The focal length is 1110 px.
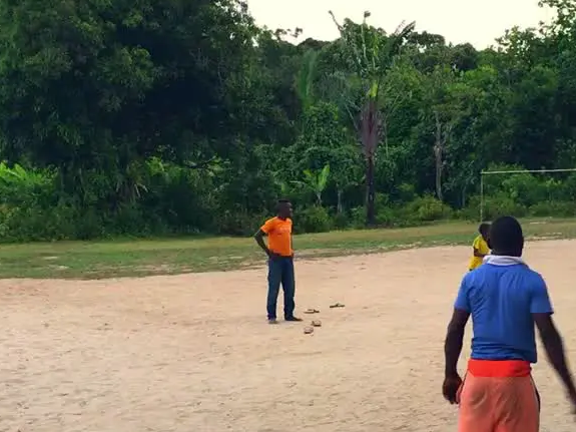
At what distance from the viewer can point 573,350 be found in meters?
11.0

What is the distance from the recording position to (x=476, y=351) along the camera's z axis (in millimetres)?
5157

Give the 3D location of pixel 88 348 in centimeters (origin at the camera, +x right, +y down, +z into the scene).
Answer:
(-216, 145, 1250)

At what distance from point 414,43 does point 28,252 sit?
30.2m

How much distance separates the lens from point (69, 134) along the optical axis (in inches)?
1233

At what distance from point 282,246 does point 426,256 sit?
10.3 m

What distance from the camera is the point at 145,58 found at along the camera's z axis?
31.3 m

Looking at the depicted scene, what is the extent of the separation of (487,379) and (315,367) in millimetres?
5781

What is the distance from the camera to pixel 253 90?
111 ft

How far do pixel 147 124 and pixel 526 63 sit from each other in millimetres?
16025

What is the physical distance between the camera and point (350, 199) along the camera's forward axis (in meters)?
41.5

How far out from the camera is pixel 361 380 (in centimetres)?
999

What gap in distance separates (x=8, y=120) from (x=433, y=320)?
20.5 m

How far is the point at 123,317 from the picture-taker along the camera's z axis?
15.0m

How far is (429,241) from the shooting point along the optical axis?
28.5 m

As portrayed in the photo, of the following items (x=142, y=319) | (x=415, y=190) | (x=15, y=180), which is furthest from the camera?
(x=415, y=190)

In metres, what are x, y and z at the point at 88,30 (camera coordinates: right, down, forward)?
(-5.12, -4.80, 30.02)

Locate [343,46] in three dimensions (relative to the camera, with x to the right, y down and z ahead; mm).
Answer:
(2074, -6321, 41945)

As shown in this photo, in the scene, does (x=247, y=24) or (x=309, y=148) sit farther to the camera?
(x=309, y=148)

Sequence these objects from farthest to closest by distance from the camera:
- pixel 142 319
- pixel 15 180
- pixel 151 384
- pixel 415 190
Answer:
pixel 415 190, pixel 15 180, pixel 142 319, pixel 151 384

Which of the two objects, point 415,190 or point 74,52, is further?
point 415,190

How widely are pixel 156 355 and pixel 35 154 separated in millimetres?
21462
